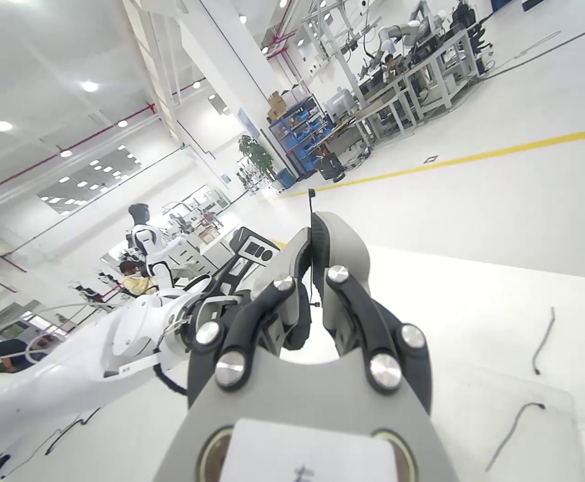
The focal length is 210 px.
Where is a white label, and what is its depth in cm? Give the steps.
Pixel: (265, 451)
Edge pixels: (228, 450), (392, 450)
Apparent size = 392 - 228 = 164 px
Actual size ≈ 3.5 cm
Distance = focal length × actual size / apparent size = 210 × 3.5 / 164 = 4.5 cm
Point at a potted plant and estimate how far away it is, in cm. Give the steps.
Pixel: (250, 148)
Edge pixels: (240, 139), (273, 170)
Apparent size = √((273 - 240)² + (170 - 139)²) = 45 px
Actual size ≈ 113.0 cm
Distance = focal length × actual size / apparent size = 210 × 113.0 / 45 = 527.3 cm
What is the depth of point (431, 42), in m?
2.905
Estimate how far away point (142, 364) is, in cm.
21.1
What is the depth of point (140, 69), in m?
4.387
